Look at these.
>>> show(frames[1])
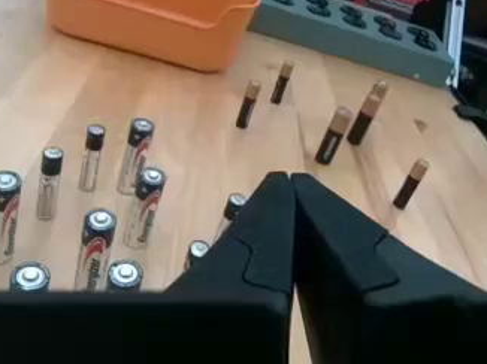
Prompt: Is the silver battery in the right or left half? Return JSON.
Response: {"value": "left"}

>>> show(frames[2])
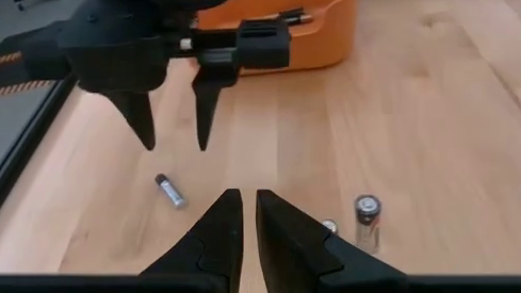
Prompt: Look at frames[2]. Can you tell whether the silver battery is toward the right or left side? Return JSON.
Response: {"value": "left"}

